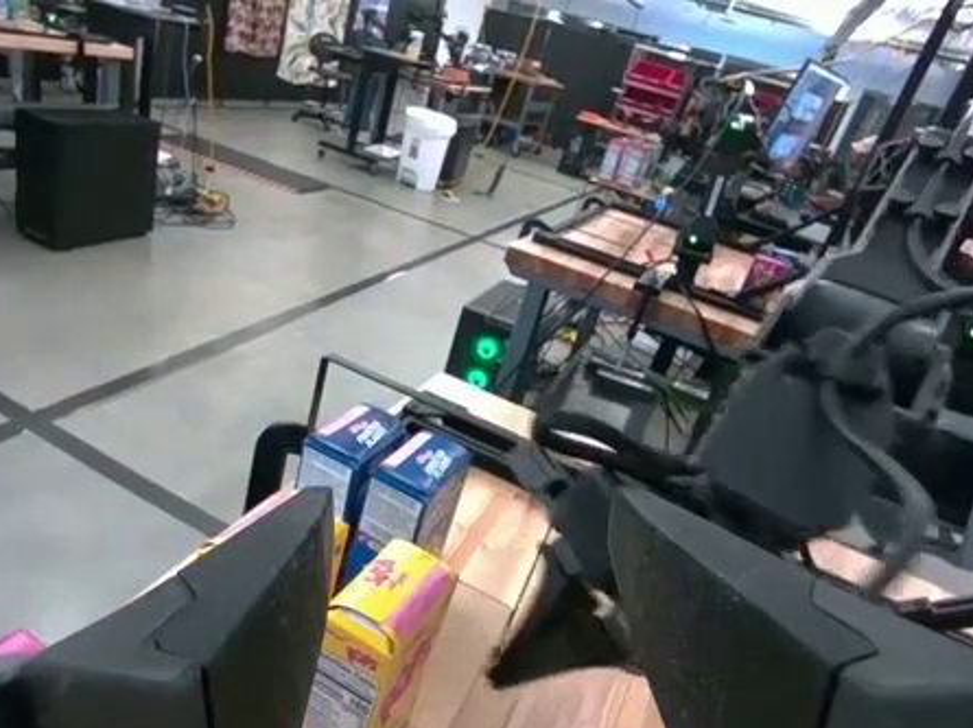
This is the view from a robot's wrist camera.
* **in-plane offset from the gripper axis to the box located at column 392, row 604 (metres; positive means right and down):** [-0.02, 0.15]
* **L/R offset from the fingertips to the blue carton located at column 342, row 451 (metres; use signs: + is right):** -0.06
* **forward end effector travel left to the blue carton located at column 342, row 451 (metres):** 0.31
